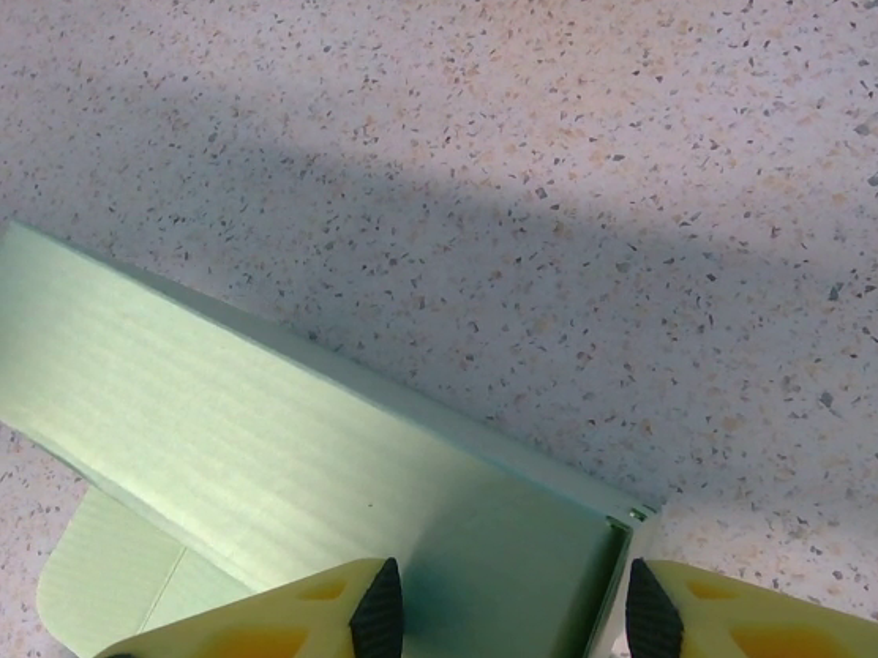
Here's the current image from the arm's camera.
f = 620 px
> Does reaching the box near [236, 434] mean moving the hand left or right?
left
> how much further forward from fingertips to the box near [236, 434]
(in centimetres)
2.2 centimetres
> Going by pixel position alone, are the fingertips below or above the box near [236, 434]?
below
